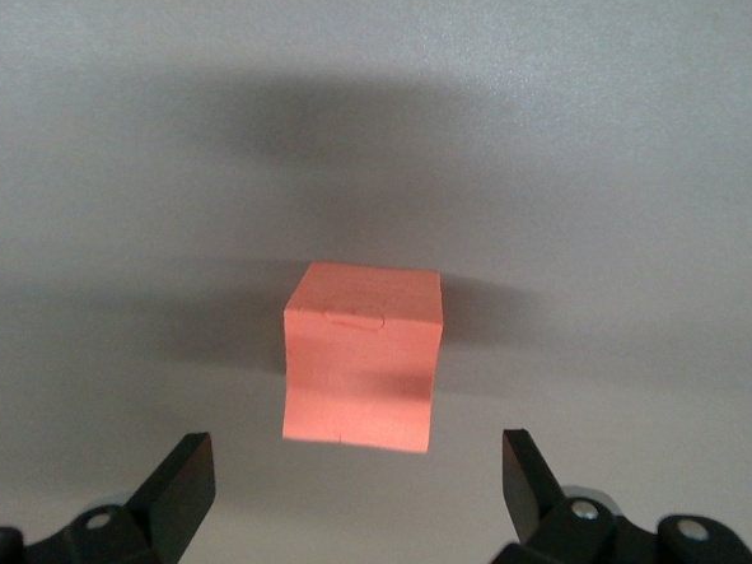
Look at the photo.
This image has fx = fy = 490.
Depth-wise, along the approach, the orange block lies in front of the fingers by 28 millimeters.
